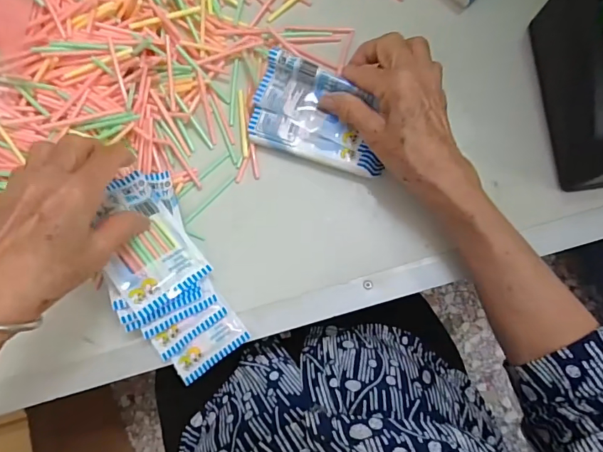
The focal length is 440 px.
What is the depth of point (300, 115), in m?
0.354
